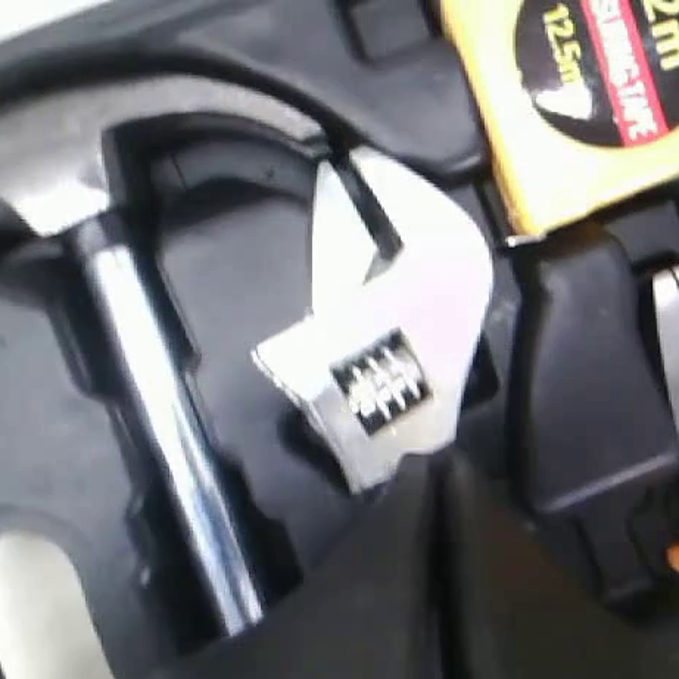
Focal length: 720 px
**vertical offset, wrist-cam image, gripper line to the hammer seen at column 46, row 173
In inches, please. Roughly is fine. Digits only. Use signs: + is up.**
2

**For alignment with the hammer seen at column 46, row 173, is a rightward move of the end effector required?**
no

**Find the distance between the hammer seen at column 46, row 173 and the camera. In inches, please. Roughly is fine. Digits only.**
5

